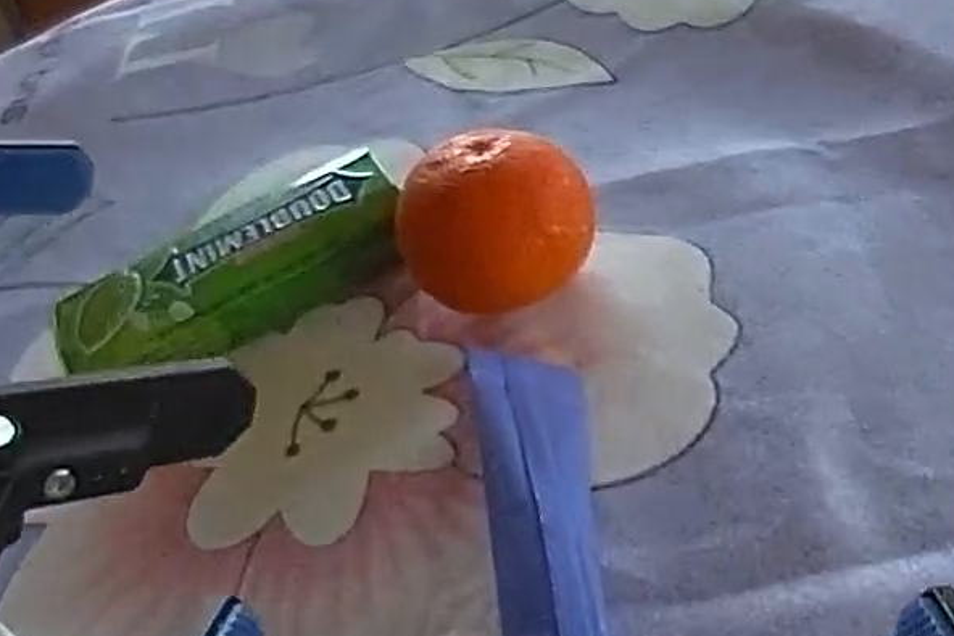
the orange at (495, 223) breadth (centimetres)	3.6
